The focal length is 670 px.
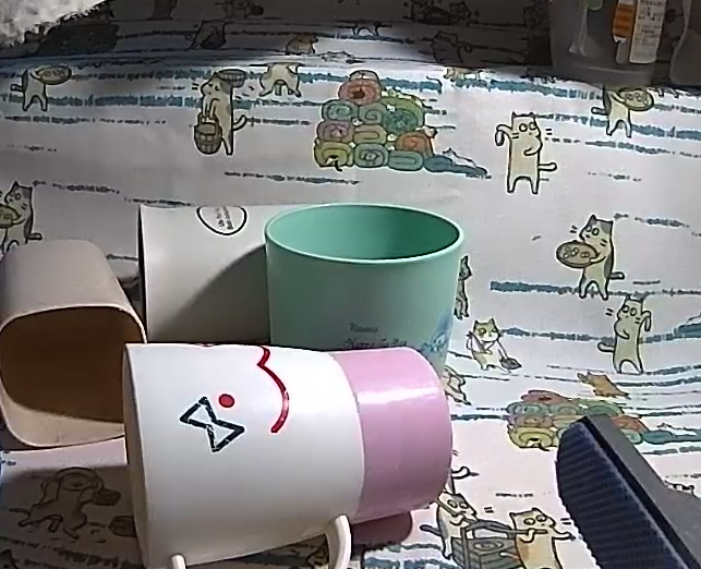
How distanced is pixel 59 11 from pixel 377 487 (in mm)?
286

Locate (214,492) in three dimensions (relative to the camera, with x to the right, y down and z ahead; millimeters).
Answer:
(-39, 62, 189)

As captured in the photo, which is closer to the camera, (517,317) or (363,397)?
(363,397)

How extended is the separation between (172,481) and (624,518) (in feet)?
0.435

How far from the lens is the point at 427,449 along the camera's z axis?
0.225 m

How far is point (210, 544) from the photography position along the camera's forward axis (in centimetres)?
19.5

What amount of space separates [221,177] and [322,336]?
7.09 inches

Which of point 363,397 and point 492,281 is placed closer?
point 363,397

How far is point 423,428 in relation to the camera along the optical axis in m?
0.225

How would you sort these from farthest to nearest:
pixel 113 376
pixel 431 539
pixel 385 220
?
pixel 385 220 > pixel 113 376 > pixel 431 539

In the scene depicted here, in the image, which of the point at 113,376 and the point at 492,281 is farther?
the point at 492,281

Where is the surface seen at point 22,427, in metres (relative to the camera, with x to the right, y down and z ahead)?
(-0.147, 0.068, 0.274)

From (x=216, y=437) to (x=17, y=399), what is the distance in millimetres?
149

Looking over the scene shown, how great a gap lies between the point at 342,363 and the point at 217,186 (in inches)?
9.10

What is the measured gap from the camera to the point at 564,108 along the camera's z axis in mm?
406

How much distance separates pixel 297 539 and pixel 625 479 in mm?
146

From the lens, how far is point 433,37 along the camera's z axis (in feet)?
1.598

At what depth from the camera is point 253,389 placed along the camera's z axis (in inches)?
8.08

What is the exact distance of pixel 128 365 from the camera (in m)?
0.202

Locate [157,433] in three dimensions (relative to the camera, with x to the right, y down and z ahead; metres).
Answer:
(-0.055, 0.044, 0.185)

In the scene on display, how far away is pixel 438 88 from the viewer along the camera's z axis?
406mm

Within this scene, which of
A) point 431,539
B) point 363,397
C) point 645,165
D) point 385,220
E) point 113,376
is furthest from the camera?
point 645,165

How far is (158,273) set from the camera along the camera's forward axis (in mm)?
327
